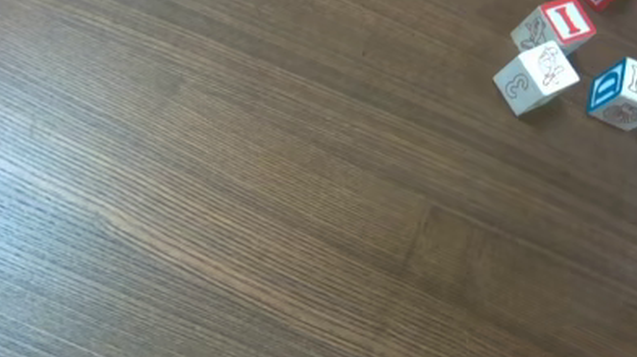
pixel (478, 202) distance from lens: 12.8 in
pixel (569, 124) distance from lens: 14.3 in
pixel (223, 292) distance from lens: 10.5 in
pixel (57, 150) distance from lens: 10.6 in
